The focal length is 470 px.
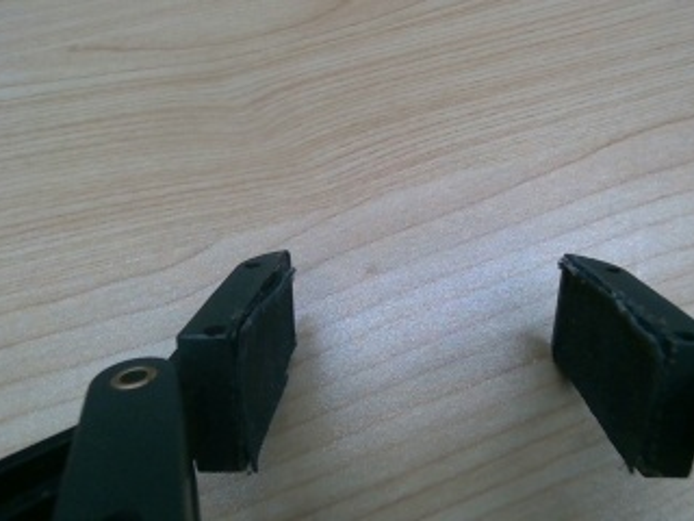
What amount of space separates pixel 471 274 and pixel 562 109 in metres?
0.068

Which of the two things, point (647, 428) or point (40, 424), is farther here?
point (40, 424)

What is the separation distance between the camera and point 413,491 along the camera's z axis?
91mm

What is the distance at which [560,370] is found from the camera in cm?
10.1

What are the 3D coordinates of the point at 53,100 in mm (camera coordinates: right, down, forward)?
(-92, -50, 155)

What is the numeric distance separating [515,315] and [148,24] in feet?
0.528

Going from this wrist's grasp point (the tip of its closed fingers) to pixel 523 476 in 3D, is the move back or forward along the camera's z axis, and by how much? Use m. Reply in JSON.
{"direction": "back", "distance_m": 0.021}

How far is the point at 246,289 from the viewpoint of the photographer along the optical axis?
7.8 cm

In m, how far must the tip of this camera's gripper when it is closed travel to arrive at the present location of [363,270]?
0.015

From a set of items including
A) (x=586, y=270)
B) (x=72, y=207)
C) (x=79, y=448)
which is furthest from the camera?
(x=72, y=207)

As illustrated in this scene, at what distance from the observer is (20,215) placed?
0.132 meters

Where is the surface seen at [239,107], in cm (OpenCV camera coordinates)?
(-3.3, -4.8, 14.9)

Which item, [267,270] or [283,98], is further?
[283,98]

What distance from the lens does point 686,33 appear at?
157 millimetres

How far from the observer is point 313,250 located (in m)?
0.121

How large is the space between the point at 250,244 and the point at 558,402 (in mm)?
82

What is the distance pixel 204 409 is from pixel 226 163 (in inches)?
3.38

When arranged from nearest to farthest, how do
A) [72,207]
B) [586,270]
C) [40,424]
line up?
[586,270] → [40,424] → [72,207]

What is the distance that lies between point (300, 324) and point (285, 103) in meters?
0.075

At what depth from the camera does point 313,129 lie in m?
0.142

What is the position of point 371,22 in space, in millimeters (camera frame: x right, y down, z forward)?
(9, -85, 168)

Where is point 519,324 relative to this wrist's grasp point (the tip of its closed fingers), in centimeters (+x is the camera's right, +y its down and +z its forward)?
(2.3, 0.7, -0.5)

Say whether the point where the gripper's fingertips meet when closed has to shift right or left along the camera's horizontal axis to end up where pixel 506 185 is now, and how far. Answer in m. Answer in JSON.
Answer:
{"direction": "right", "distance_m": 0.027}

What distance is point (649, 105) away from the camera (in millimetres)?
141

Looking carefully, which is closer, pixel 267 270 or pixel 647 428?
pixel 647 428

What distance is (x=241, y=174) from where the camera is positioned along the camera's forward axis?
135mm
